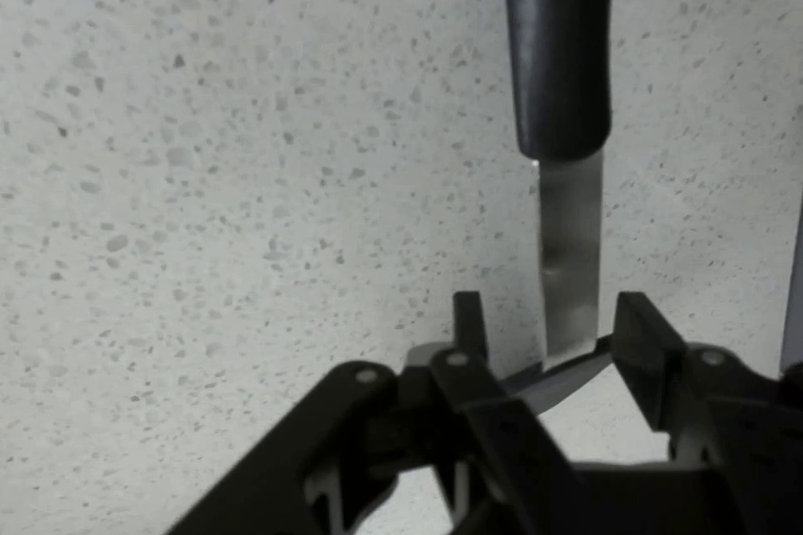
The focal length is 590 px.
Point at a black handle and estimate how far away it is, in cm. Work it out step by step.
Location: (558, 3)
Edge pixels: (512, 67), (608, 67)
Size in the image = 608 - 512 = 96 px
Physical size ≈ 2.2 cm
Depth = focal length × physical size / size in the image = 590 × 2.2 / 96 = 13.5 cm
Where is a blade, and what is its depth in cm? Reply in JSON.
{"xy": [569, 179], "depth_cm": 15.2}
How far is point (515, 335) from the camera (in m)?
0.25
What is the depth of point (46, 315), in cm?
15.6
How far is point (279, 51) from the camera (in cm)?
14.2
